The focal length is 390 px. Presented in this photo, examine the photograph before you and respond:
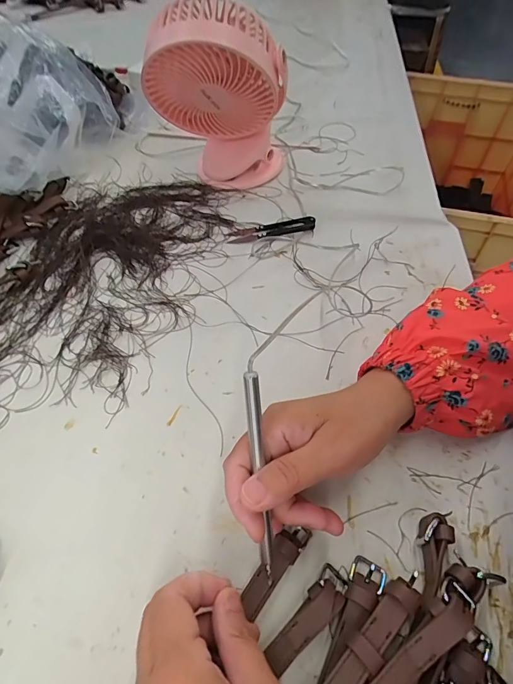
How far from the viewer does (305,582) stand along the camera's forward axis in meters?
0.260

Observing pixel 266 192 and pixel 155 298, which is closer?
pixel 155 298

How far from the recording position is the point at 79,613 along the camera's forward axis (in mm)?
251

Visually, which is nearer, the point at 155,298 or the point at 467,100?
the point at 155,298

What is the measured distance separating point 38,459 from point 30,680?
0.449 feet

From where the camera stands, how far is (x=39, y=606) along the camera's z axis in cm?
25.3

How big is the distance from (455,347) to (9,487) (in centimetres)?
34.0

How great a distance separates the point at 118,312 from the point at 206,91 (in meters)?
0.234

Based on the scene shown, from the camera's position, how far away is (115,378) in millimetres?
345

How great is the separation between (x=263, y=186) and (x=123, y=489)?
0.371 m

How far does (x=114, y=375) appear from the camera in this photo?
347 mm

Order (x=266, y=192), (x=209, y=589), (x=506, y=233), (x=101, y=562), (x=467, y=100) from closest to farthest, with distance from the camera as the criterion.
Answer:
(x=209, y=589)
(x=101, y=562)
(x=266, y=192)
(x=506, y=233)
(x=467, y=100)

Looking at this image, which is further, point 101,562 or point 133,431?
point 133,431

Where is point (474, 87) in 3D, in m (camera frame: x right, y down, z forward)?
(0.668, -0.780, 1.207)

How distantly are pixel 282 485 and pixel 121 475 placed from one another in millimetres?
144

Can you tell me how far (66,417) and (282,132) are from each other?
1.474ft

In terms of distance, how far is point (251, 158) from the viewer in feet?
1.585

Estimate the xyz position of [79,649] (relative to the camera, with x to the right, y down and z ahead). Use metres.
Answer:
(-0.108, 0.188, 0.241)

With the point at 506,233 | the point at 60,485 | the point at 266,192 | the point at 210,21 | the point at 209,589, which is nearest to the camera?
the point at 209,589

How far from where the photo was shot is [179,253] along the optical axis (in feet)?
1.408

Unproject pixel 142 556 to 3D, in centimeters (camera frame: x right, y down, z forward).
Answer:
(-7.8, 14.7, 26.9)

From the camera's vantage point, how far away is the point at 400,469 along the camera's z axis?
30.2cm

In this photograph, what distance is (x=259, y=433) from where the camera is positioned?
0.237 meters
